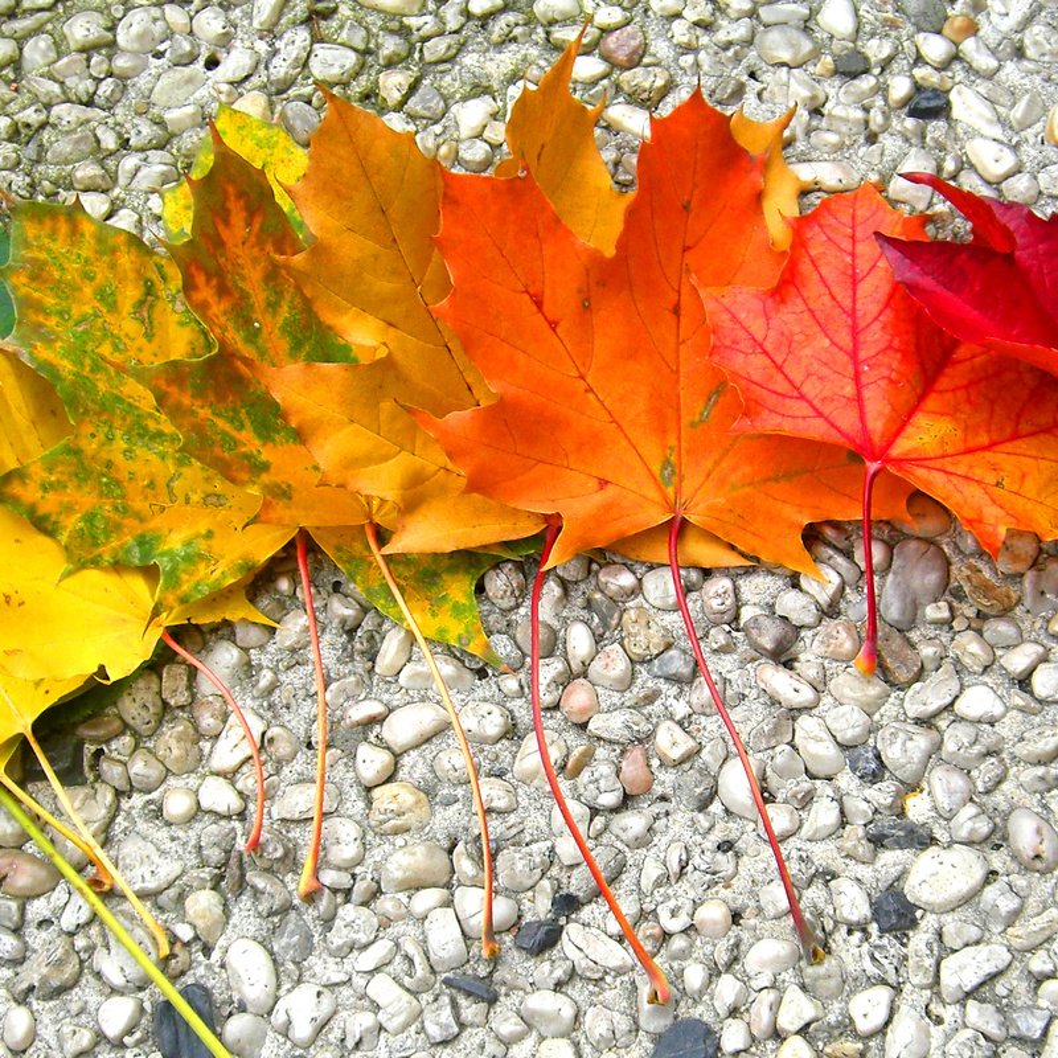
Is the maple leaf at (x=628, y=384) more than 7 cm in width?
Yes.
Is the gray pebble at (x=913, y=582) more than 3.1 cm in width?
No.
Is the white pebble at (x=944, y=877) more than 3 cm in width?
No.
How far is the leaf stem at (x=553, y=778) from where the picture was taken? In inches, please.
16.4 in.
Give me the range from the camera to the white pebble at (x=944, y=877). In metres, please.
0.415 m.
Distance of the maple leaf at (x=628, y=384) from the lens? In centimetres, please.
42.0 cm.
